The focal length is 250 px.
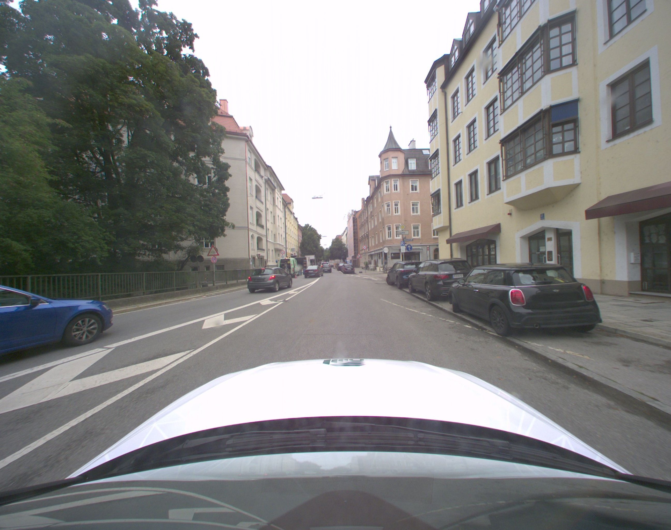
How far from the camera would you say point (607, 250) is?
27.8 feet

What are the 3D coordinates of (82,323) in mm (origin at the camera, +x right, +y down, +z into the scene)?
(-5214, 1197, 5088)

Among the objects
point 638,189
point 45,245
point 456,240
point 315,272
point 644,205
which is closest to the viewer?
point 644,205

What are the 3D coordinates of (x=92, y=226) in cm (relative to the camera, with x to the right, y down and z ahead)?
(-1338, -195, 1354)

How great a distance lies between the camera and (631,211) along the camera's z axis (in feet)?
23.2

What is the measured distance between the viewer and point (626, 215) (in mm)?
7898

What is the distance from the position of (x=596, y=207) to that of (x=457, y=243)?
10.4 meters

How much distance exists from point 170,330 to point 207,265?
27545 millimetres

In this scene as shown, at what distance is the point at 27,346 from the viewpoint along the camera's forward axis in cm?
425

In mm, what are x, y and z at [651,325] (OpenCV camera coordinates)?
(6105, 1195, 4930)

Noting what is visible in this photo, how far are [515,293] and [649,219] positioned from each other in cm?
674

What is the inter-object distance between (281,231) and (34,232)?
139 ft

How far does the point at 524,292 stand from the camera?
4829mm

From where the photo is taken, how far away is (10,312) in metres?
4.12

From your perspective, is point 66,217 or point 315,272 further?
point 315,272

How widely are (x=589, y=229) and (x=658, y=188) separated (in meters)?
2.31

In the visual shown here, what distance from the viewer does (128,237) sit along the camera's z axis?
57.4 feet

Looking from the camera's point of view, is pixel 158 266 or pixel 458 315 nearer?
pixel 458 315

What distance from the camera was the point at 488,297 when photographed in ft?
17.8

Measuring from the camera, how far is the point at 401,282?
14.8 meters

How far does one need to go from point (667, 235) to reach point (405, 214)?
100 ft

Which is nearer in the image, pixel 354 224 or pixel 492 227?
pixel 492 227

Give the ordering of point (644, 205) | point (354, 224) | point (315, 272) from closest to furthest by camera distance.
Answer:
point (644, 205) < point (315, 272) < point (354, 224)
